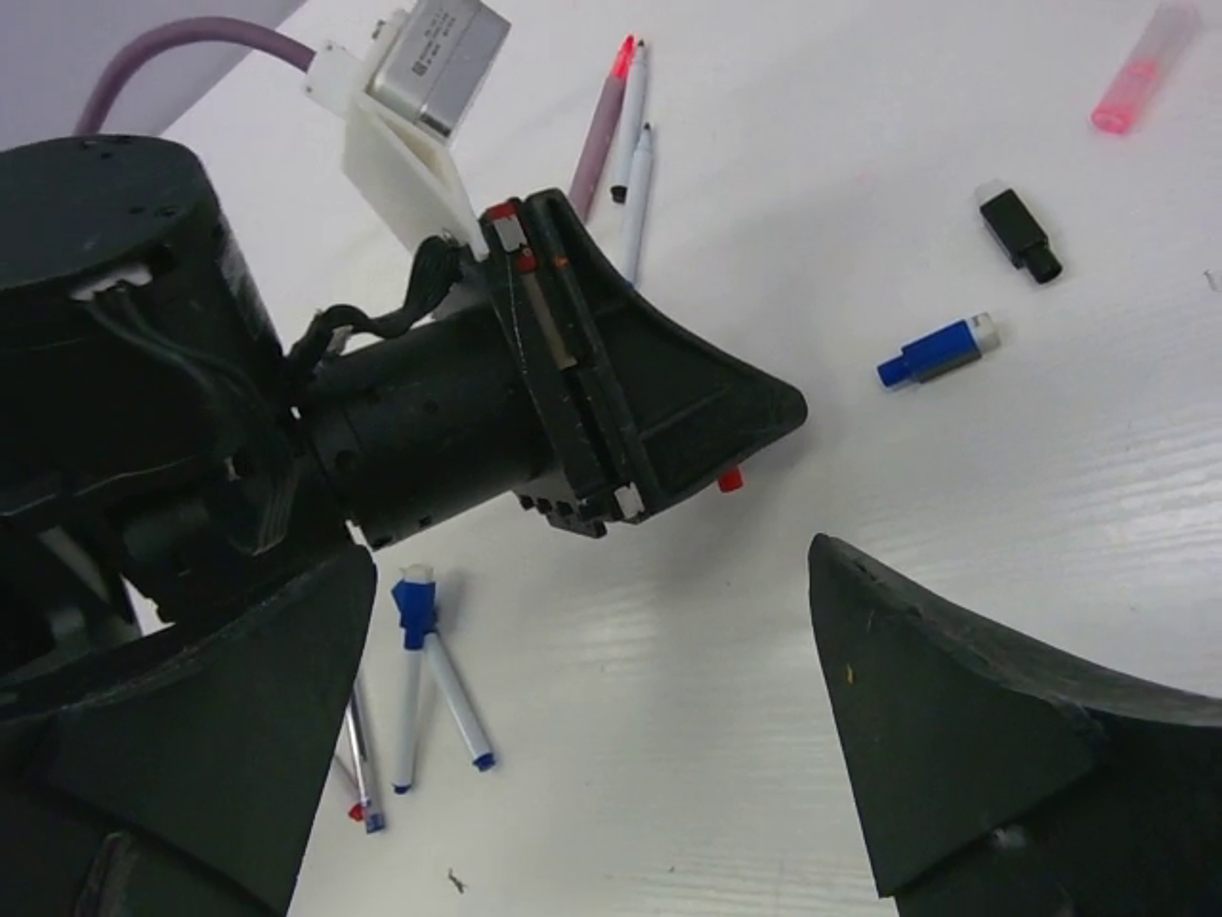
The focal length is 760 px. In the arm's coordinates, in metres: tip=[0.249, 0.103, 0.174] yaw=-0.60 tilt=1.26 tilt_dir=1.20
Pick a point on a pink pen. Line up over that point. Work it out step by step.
Pink pen: pixel (1110, 115)
Spot straight below the gripper: (847, 626)
Gap right in the picture: about 0.110 m
Gap up in the picture: about 0.160 m
Picture right, in the arm's axes = (cos(yaw), sin(yaw)) = (cos(-0.60), sin(-0.60)) = (0.825, -0.565)
Picture up, in the arm's axes = (-sin(yaw), cos(yaw)) = (0.565, 0.825)
Move = gap right * picture right + gap up * picture up = 0.110 * (0.825, -0.565) + 0.160 * (0.565, 0.825) = (0.181, 0.070) m
Target = tip + move = (0.249, 0.103) + (0.181, 0.070) = (0.430, 0.173) m
Distance to move = sqrt(0.181^2 + 0.070^2) = 0.194 m
Lined up to begin with (within 0.02 m)? 0.194 >= 0.02, so no
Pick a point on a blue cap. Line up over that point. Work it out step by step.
Blue cap: pixel (413, 593)
Spot straight below the gripper: (847, 626)
Gap right in the picture: about -0.199 m
Gap up in the picture: about 0.026 m
Picture right, in the arm's axes = (cos(yaw), sin(yaw)) = (cos(-0.60), sin(-0.60)) = (0.825, -0.565)
Picture up, in the arm's axes = (-sin(yaw), cos(yaw)) = (0.565, 0.825)
Move = gap right * picture right + gap up * picture up = -0.199 * (0.825, -0.565) + 0.026 * (0.565, 0.825) = (-0.149, 0.134) m
Target = tip + move = (0.249, 0.103) + (-0.149, 0.134) = (0.100, 0.237) m
Distance to move = sqrt((-0.149)^2 + 0.134^2) = 0.200 m
Lined up to begin with (within 0.02 m)? 0.200 >= 0.02, so no
